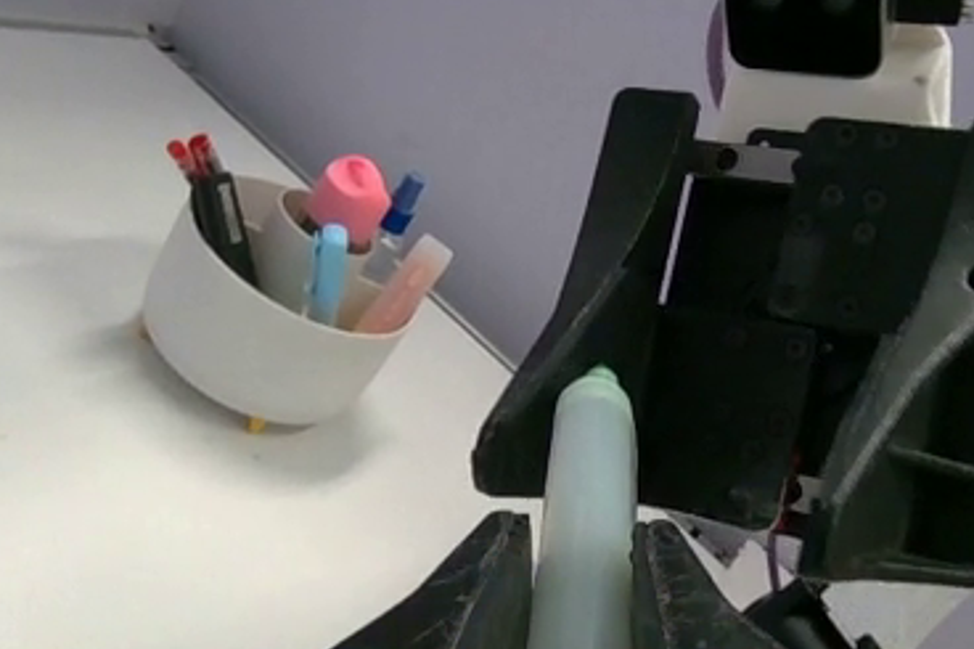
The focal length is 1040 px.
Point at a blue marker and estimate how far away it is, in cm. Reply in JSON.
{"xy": [329, 242], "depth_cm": 56.7}
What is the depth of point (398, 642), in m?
0.096
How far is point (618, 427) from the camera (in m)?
0.182
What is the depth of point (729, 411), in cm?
25.1
